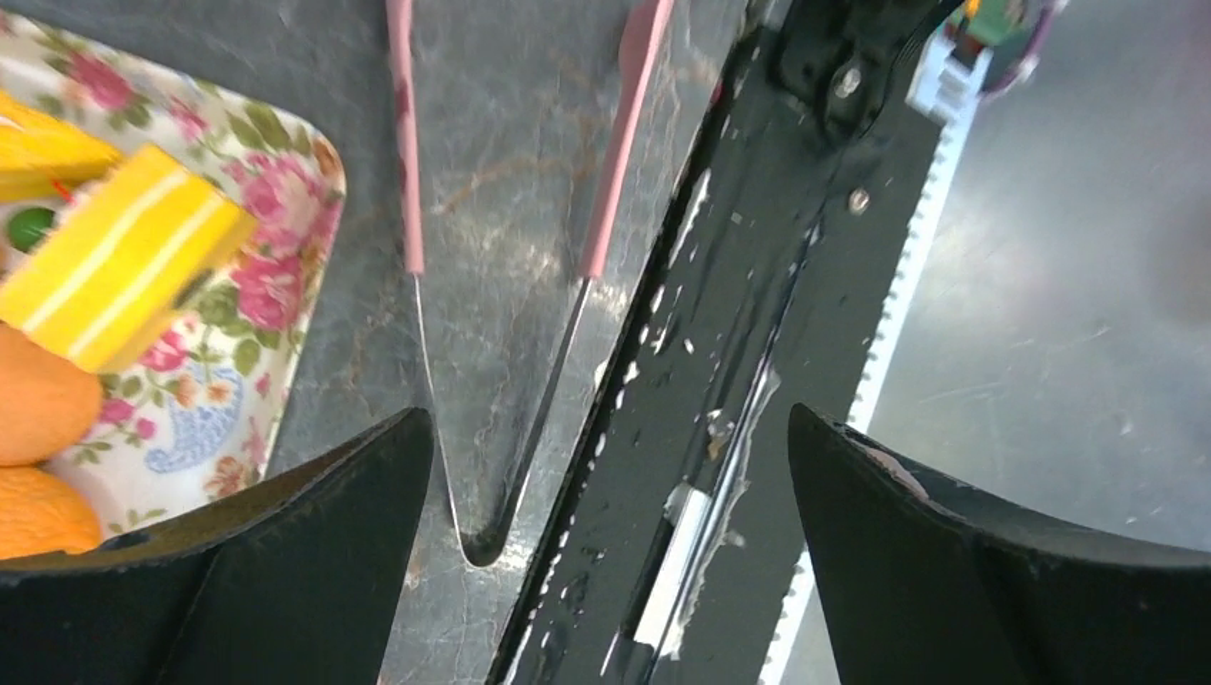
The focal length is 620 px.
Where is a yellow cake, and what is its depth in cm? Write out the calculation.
Location: (94, 296)
Endpoints: (46, 348), (199, 178)
Apparent size = sqrt((199 - 46)^2 + (348 - 178)^2) = 229 px
Real size: about 6.4 cm
Depth = focal length * real size / apparent size = 620 * 6.4 / 229 = 17.3 cm
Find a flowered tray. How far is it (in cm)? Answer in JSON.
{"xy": [174, 448], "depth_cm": 20.8}
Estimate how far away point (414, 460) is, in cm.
13.8
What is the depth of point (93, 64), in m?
0.192
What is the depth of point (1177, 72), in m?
0.375
